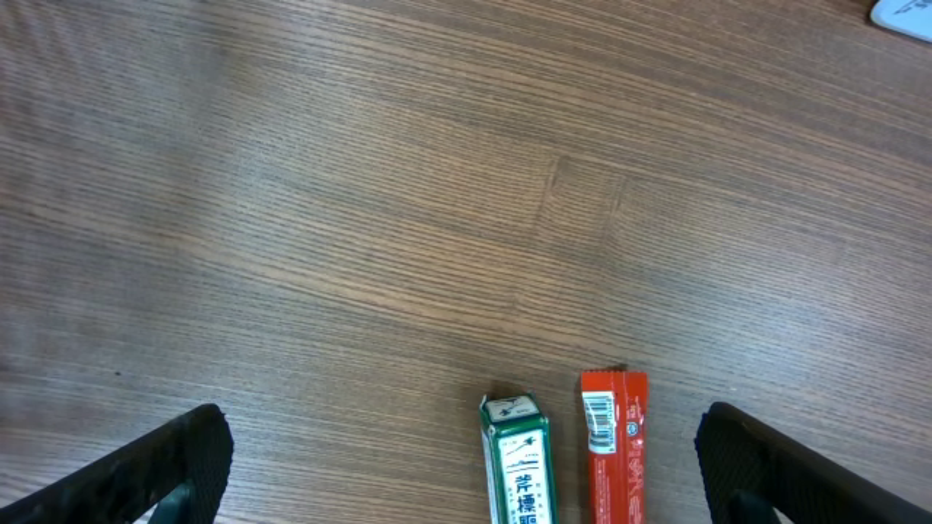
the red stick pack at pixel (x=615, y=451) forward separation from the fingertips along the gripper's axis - 108 mm
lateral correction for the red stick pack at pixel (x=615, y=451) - right: 78 mm
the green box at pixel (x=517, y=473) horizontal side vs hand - right
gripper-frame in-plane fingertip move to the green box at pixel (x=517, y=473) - right: 25 mm, down: 117 mm
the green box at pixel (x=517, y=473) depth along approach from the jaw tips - 87 mm
